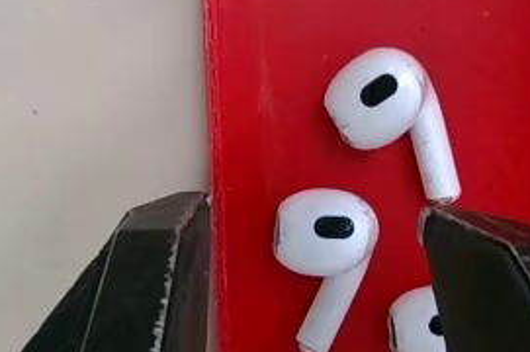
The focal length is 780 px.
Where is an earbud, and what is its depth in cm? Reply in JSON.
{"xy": [380, 96], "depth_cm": 12.8}
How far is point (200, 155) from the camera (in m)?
0.135
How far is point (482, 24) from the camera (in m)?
0.138
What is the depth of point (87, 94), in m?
0.131
